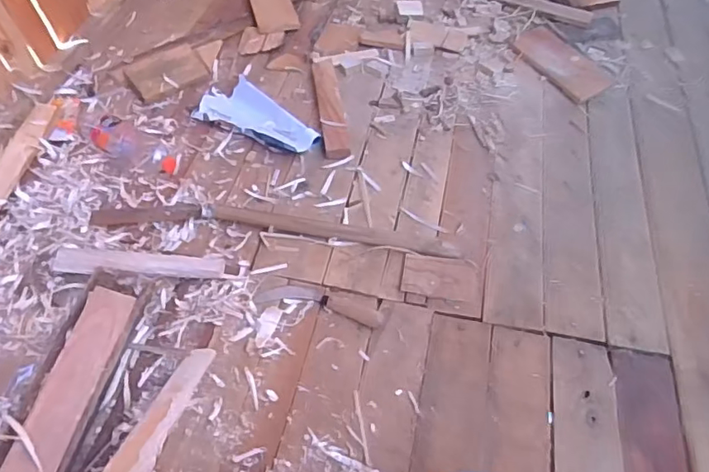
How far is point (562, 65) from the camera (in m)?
1.23
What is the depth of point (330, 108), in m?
1.13
